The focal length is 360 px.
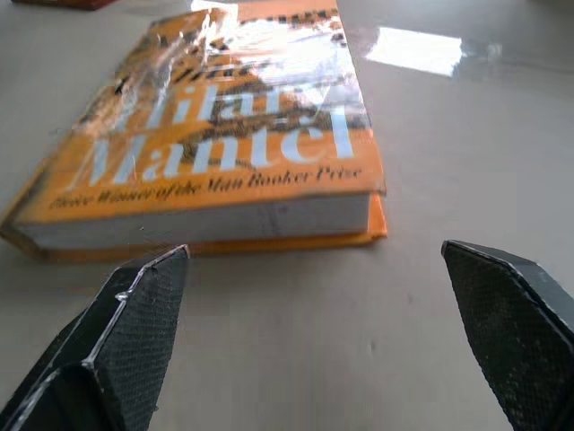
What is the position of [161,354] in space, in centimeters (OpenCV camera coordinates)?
(-2.7, 3.2, 7.9)

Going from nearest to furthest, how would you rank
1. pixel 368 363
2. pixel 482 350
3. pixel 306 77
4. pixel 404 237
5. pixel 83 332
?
1. pixel 83 332
2. pixel 482 350
3. pixel 368 363
4. pixel 404 237
5. pixel 306 77

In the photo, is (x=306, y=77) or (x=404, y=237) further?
(x=306, y=77)

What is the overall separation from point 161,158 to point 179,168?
0.014m

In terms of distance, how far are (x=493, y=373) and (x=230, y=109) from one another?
0.493 ft

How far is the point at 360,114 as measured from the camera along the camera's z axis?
159 mm

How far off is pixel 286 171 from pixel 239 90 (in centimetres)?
7.2

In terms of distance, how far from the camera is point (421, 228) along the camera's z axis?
147mm

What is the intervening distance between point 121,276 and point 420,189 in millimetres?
132

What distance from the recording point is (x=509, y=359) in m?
0.071

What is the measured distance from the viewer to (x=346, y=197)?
0.133m

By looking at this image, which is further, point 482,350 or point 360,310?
point 360,310

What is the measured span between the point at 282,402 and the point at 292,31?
0.686ft

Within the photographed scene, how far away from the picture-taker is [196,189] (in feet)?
0.464

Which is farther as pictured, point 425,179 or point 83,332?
point 425,179

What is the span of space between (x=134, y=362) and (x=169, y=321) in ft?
0.060

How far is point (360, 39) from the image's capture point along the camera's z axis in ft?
0.855

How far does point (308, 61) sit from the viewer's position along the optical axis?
0.196 metres

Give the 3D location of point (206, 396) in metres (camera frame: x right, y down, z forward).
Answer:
(-0.024, 0.058, 0.112)

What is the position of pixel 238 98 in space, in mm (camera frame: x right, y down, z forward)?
(-22, -60, 181)

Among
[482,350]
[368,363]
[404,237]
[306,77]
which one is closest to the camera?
[482,350]

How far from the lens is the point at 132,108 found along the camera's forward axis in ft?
0.640

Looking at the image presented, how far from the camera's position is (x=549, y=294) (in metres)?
0.065
